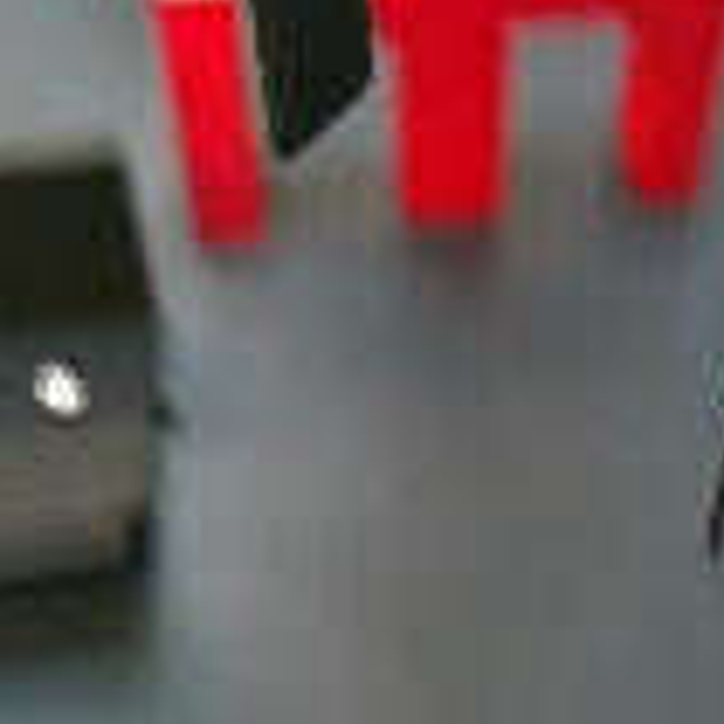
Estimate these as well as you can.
depth from camera for the point at (44, 534)
Reply in plain English.
Answer:
I'd say 24cm.
Estimate the camera's range to the point at (175, 437). Reply in plain English.
Answer:
Around 30cm.
From the camera's point of view, is the point at (630, 120) more than 20cm away?
Answer:
Yes
How far into the scene is the point at (637, 320), counting from the camera? Reply in plain English.
Answer:
Somewhere near 31cm.
i need the depth for the point at (410, 382)
Reply in plain English.
Answer:
Its depth is about 30cm.
